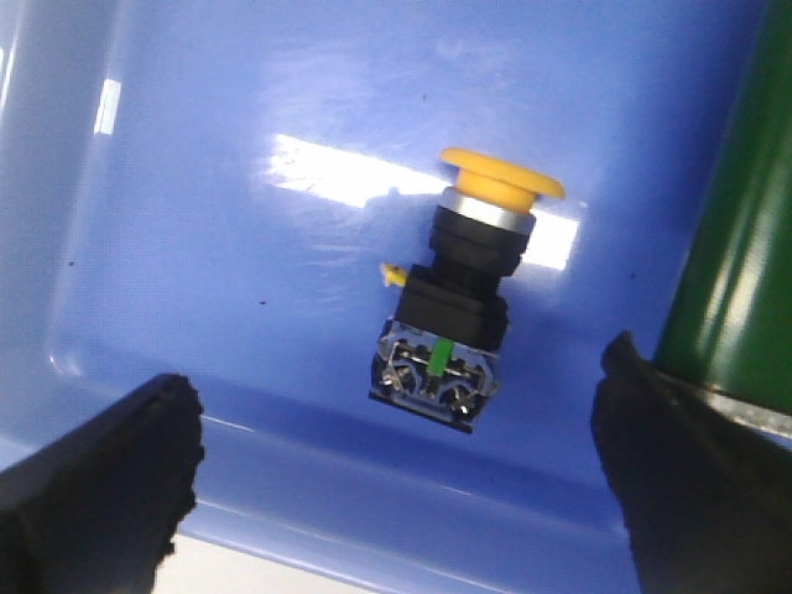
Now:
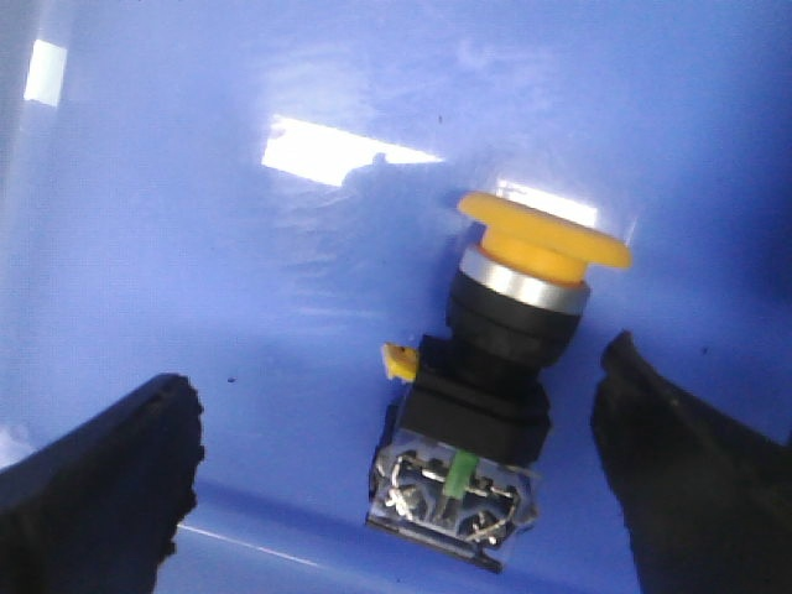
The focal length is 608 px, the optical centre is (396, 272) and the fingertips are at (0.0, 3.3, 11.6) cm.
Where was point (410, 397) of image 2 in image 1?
[402, 297]
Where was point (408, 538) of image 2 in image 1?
[402, 408]
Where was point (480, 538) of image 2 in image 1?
[455, 407]
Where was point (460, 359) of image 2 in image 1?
[440, 272]
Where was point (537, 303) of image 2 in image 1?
[497, 224]
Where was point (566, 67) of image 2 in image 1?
[521, 56]
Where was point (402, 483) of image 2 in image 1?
[397, 364]
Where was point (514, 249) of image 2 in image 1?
[479, 184]
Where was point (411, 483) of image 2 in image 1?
[403, 364]
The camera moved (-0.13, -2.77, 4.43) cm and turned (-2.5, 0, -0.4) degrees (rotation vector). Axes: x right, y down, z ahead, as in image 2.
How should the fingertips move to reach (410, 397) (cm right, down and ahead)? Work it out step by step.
Match in image 1: (402, 297)
Lens distortion: small
With the camera's turn undone = (402, 297) rotated by (2.5, 0, 0.4) degrees = (402, 270)
Shift in y = 270 - 397 = -127 px
Pixels from centre = 270 - 272 = -2 px
Depth = (focal length * move down - pixels from centre * move ahead) / shift = (608 * (-2.77) - (-2) * 4.43) / (-127) = (-1684.16 - (-8.86)) / (-127) = -1675.3 / (-127) = 13.2 cm
Right of the camera = (x - centre x) * depth / focal length = (410 - 396) * 13.2 / 608 = 0.3 cm
Down from the camera = (y - centre y) * depth / focal length = (397 - 272) * 13.2 / 608 = 2.7 cm
Offset = (right, down, depth) - fingertips = (0.3, 2.7, 13.2) - (0.0, 3.3, 11.6) = (0.3, -0.6, 1.6) cm
Would closing now pinch that exact spot? no
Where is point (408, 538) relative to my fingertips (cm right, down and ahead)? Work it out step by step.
Match in image 1: (402, 408)
Lens distortion: small
With the camera's turn undone = (402, 408) rotated by (2.5, 0, 0.4) degrees = (401, 380)
Shift in y = 380 - 538 = -158 px
Pixels from centre = 380 - 272 = 108 px
Depth = (focal length * move down - pixels from centre * move ahead) / shift = (608 * (-2.77) - 108 * 4.43) / (-158) = (-1684.16 - 478.44) / (-158) = -2162.6 / (-158) = 13.7 cm
Right of the camera = (x - centre x) * depth / focal length = (408 - 396) * 13.7 / 608 = 0.3 cm
Down from the camera = (y - centre y) * depth / focal length = (538 - 272) * 13.7 / 608 = 6.0 cm
Offset = (right, down, depth) - fingertips = (0.3, 6.0, 13.7) - (0.0, 3.3, 11.6) = (0.3, 2.7, 2.1) cm
Would closing now pinch that exact spot? no
